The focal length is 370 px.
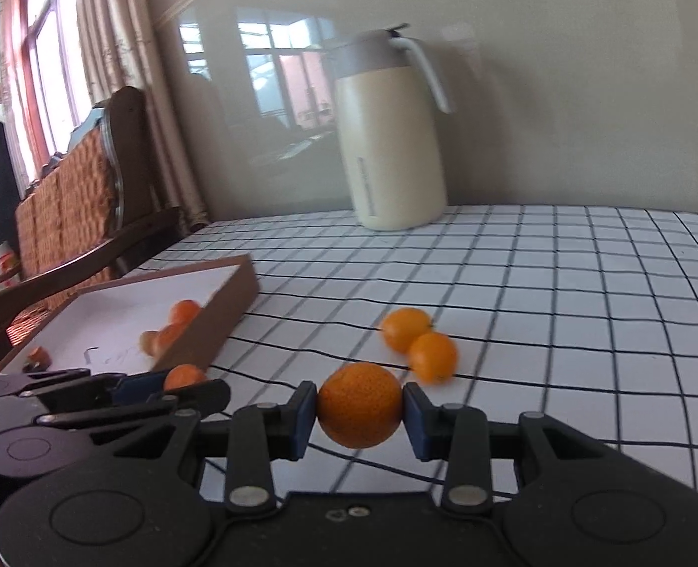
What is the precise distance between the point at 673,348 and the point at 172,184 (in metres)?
0.952

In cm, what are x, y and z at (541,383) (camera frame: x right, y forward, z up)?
(11.8, 20.0, -6.0)

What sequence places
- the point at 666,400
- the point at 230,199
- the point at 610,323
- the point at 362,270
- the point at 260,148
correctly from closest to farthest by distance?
1. the point at 666,400
2. the point at 610,323
3. the point at 362,270
4. the point at 260,148
5. the point at 230,199

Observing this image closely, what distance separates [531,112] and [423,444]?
0.511 metres

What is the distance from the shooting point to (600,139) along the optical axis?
406mm

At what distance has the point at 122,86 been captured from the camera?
72.1 cm

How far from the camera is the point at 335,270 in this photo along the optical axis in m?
0.423

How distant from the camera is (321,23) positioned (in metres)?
0.521

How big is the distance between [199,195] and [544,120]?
75.7cm

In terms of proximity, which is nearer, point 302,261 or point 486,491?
point 486,491

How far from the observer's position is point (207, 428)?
0.086 m

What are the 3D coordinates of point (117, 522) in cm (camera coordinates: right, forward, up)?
(-3.7, 4.2, -3.7)

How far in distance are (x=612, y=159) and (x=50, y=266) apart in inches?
65.53

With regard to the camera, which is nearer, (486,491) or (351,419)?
(486,491)

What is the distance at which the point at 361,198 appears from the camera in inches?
19.29

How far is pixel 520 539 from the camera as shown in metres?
0.041

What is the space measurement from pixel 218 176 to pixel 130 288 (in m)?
0.434

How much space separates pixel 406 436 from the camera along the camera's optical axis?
0.633 ft

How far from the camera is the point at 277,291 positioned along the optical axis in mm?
409

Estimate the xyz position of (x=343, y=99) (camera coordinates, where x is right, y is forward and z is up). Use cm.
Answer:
(-0.9, 44.5, 24.0)

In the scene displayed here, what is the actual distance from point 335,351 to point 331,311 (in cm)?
6.4

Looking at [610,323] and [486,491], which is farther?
[610,323]

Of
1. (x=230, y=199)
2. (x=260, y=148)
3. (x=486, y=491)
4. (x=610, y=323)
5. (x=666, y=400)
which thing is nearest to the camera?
(x=486, y=491)
